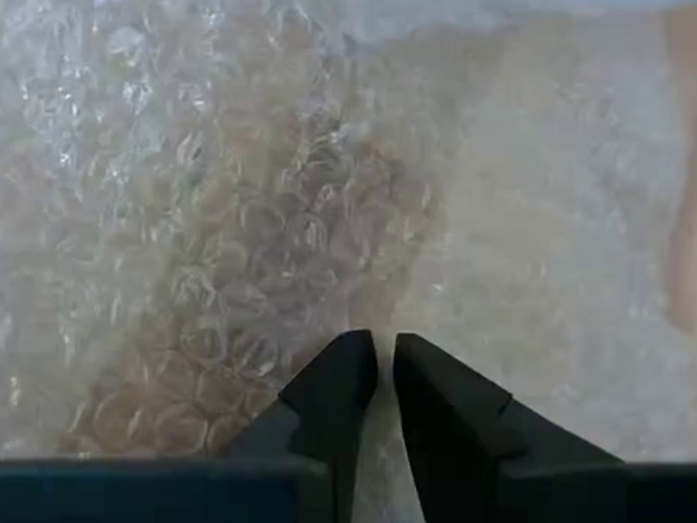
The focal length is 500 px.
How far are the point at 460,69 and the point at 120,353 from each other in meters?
0.104

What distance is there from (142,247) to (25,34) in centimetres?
4.6

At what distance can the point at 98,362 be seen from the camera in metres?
0.088

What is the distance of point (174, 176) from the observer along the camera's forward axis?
0.323 feet

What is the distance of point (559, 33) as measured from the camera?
14.4 cm

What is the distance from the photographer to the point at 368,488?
0.100 metres

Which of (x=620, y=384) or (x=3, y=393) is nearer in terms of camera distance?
(x=3, y=393)

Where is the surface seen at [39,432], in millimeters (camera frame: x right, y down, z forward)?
(-53, 29, 83)

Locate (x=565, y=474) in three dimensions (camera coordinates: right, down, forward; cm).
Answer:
(1.9, 1.9, 4.5)

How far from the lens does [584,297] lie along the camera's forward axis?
13.3 cm

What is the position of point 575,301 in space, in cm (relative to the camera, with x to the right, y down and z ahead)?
(5.9, 1.0, 13.2)

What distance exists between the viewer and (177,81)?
103 mm

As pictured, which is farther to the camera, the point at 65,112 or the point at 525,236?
the point at 525,236

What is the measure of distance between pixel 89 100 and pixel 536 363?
0.379ft

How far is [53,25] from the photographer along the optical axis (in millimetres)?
95

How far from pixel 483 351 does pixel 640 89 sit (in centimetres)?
9.8

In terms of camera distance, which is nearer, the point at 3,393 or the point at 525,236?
the point at 3,393

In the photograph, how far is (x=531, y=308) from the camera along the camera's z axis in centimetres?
12.7

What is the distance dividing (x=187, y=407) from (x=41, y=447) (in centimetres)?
2.5

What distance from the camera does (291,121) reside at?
0.110 meters
